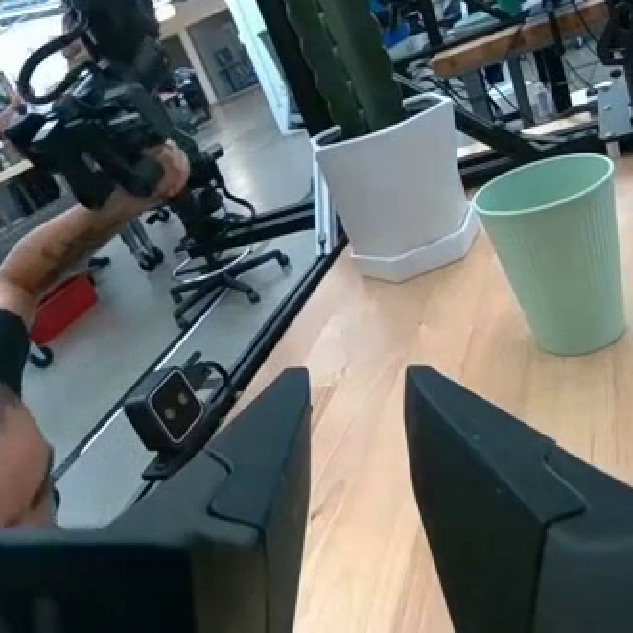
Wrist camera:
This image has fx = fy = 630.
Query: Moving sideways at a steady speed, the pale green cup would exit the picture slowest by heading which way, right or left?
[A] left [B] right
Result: A
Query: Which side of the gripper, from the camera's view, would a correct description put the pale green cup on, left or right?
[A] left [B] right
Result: B
